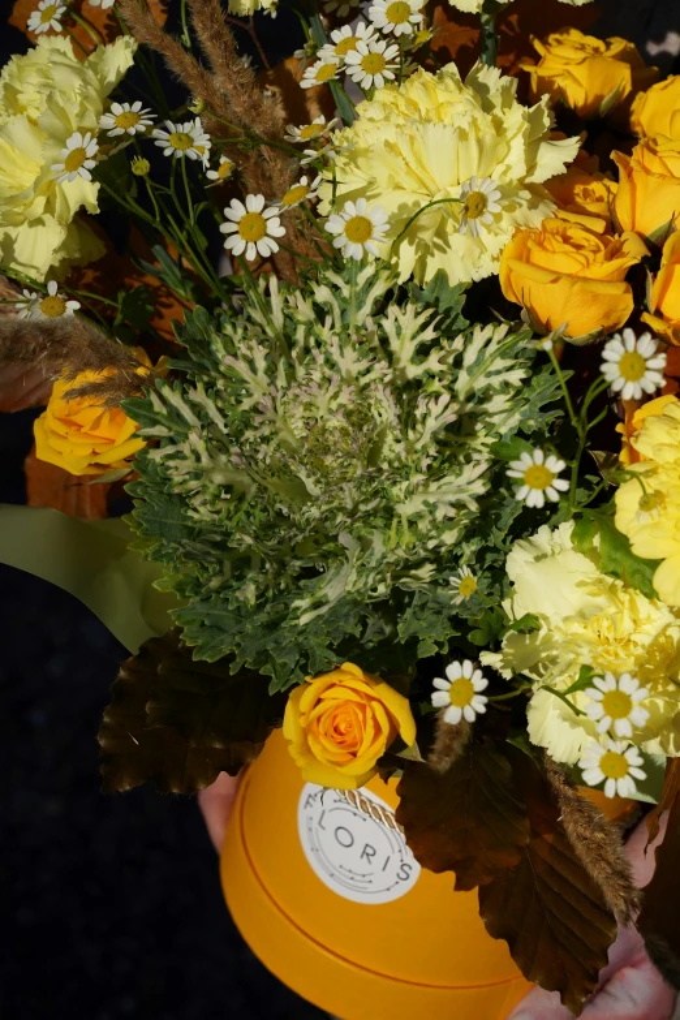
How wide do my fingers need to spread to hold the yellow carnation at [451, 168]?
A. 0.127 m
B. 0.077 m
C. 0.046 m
B

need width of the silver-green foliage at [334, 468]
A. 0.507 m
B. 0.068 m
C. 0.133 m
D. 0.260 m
C

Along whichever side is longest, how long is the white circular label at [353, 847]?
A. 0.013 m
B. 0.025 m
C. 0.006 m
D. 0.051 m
D

